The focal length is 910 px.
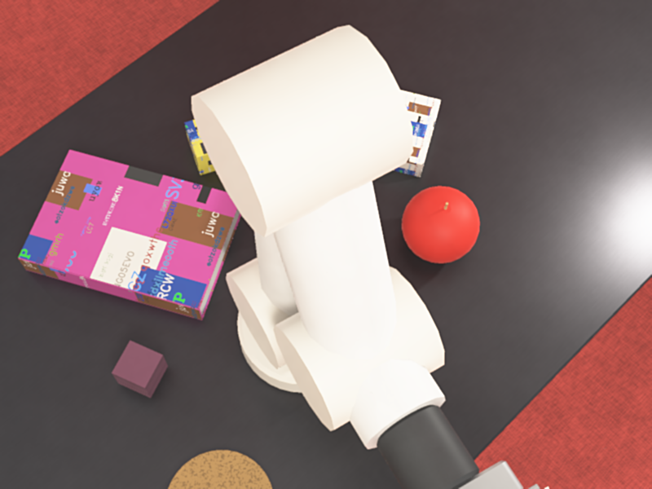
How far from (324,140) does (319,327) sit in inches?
7.03

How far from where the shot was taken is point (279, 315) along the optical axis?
0.740 meters

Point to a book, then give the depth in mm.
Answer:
(133, 234), 891 mm

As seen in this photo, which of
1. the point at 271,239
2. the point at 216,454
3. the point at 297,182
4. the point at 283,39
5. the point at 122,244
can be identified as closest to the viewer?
the point at 297,182

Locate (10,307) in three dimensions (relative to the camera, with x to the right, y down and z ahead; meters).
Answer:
(-0.308, 0.062, 0.887)

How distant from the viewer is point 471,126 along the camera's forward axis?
0.985m

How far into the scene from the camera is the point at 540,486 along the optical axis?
1749 millimetres

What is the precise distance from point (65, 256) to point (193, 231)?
0.125 meters

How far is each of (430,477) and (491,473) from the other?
0.046 metres

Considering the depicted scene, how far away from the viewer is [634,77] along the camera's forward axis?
3.334 feet

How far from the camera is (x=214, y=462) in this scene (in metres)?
0.824

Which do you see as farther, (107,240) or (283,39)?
(283,39)

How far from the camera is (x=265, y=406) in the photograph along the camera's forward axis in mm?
851

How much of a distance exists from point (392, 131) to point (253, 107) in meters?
0.081

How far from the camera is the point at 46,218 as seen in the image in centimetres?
89.6

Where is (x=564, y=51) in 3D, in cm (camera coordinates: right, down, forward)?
(27.0, -21.8, 102.9)

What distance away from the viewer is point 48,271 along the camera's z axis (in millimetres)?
888

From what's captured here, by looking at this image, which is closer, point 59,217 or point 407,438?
point 407,438
